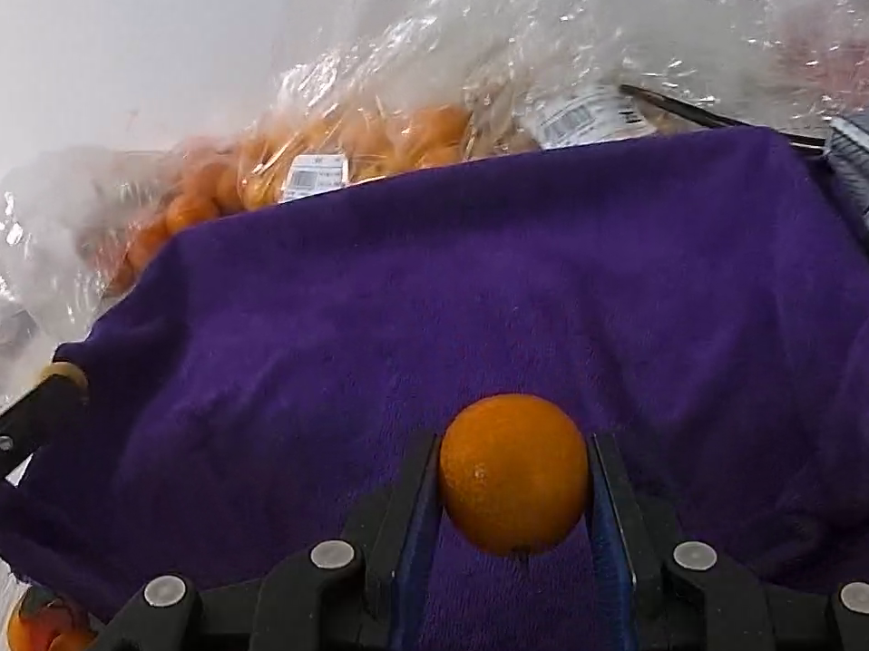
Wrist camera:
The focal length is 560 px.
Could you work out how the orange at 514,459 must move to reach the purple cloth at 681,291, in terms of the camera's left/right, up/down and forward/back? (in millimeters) Right by 61 millimetres / up by 36 millimetres / forward by 89 millimetres
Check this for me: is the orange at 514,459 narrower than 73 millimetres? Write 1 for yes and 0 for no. 1
